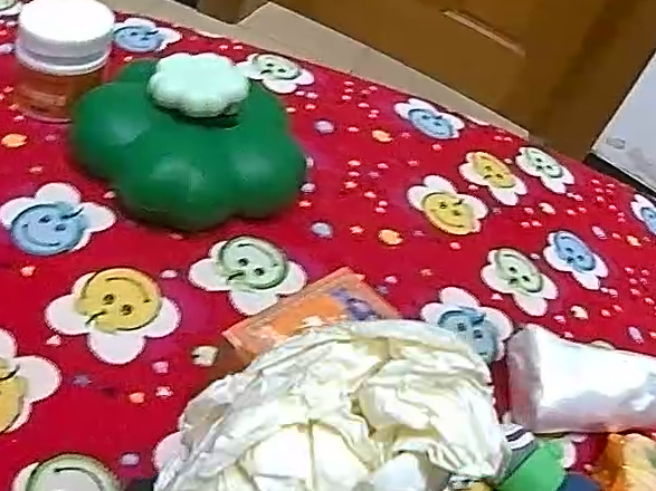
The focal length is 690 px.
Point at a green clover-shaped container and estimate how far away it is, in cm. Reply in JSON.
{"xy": [181, 171], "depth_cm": 24.0}
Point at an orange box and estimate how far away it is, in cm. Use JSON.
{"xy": [336, 297], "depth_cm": 18.7}
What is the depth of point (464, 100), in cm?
164.3
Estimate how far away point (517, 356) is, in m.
0.235
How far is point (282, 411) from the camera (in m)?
0.111
